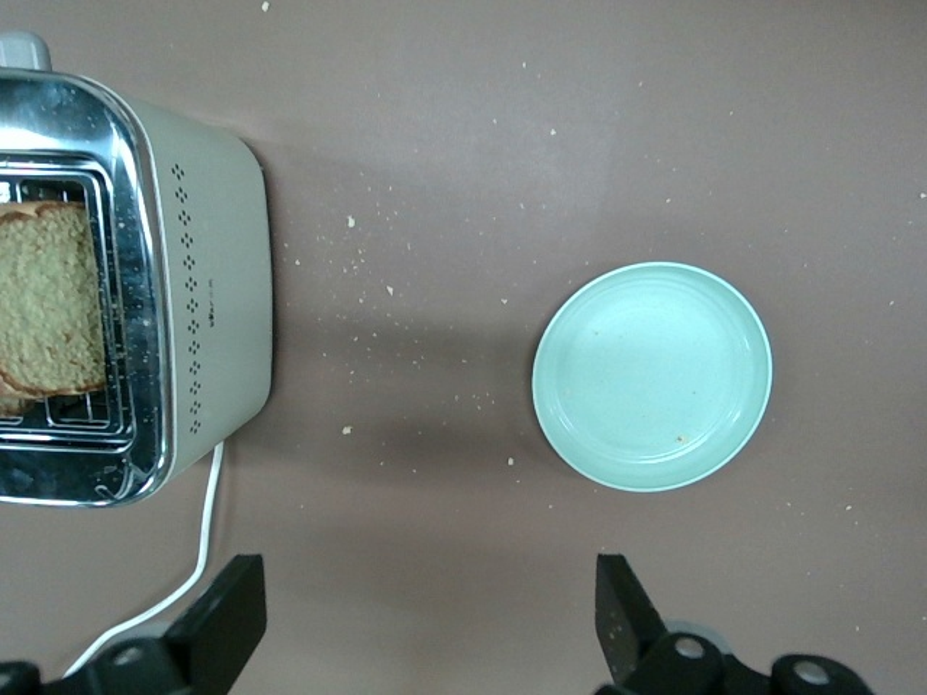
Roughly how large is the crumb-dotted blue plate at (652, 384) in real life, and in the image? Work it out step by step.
Physical size ≈ 20.1 cm
Edge pixels: (533, 376), (771, 376)
Size in pixels = 771 − 533 = 238 px
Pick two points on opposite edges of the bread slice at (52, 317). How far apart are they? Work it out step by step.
Physical size ≈ 10.4 cm
Edge pixels: (52, 201), (52, 394)
Size in pixels = 394 − 201 = 193 px
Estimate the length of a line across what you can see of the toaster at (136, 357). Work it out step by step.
Physical size ≈ 23.2 cm
Edge pixels: (136, 99), (136, 500)
Size in pixels = 500 − 99 = 401 px
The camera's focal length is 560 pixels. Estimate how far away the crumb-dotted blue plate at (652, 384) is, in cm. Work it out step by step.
Depth = focal length × physical size / size in pixels = 560 × 20.1 / 238 = 47.3 cm
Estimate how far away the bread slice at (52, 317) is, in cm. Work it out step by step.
Depth = focal length × physical size / size in pixels = 560 × 10.4 / 193 = 30.2 cm
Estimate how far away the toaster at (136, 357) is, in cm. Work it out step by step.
Depth = focal length × physical size / size in pixels = 560 × 23.2 / 401 = 32.4 cm
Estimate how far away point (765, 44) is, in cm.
43.3
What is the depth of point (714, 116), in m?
0.45
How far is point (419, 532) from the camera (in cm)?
53.4
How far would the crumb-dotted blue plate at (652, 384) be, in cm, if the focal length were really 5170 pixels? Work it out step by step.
Depth = focal length × physical size / size in pixels = 5170 × 20.1 / 238 = 436.6 cm
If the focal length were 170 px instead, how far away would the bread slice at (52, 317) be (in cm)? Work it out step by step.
Depth = focal length × physical size / size in pixels = 170 × 10.4 / 193 = 9.2 cm
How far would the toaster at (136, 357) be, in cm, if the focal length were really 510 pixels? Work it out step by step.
Depth = focal length × physical size / size in pixels = 510 × 23.2 / 401 = 29.5 cm
